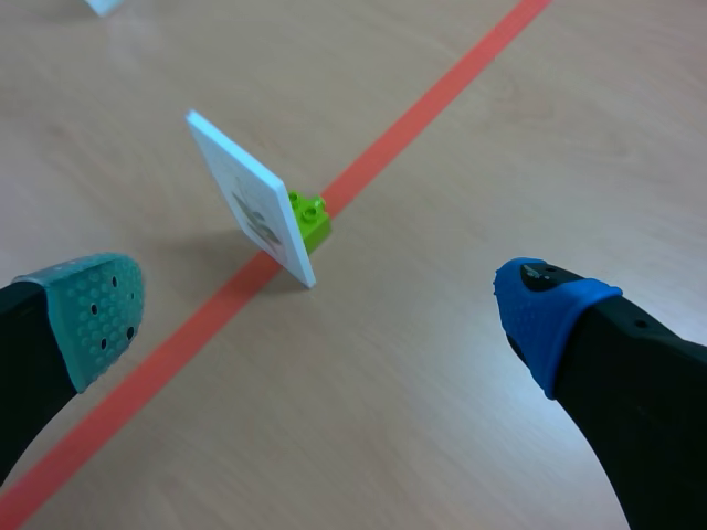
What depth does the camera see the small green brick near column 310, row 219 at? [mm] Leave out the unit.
259
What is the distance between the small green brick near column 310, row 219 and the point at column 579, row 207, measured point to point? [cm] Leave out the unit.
17.0
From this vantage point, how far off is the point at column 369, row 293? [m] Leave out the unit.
0.258
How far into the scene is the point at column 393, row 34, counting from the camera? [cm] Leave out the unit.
35.1
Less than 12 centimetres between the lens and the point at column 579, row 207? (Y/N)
N
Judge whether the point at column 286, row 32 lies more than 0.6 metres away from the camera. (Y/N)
N
